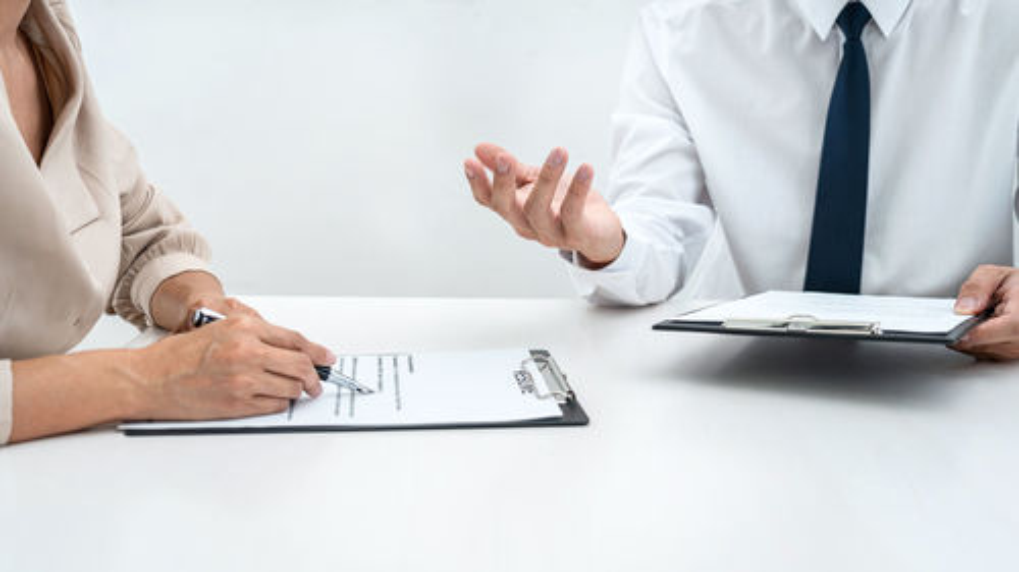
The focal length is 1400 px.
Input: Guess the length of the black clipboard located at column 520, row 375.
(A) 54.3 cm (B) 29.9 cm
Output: B
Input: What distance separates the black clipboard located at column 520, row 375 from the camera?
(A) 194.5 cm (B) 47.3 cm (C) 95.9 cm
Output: C
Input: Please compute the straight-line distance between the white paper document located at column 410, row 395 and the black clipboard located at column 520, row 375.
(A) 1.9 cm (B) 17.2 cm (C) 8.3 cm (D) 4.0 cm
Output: C
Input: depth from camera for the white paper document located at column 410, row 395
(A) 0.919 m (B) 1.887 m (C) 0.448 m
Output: A
